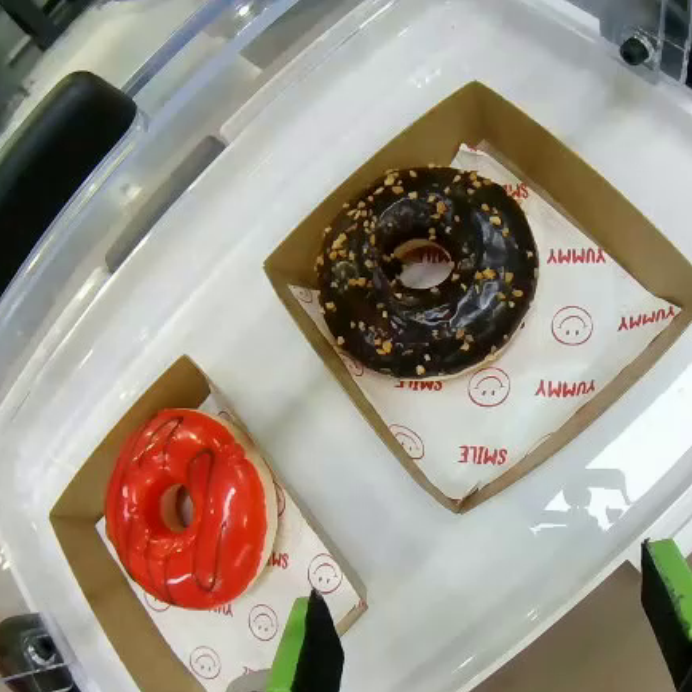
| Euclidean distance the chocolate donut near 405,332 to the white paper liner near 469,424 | 1.8 in |
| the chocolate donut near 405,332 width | 3.5 in |
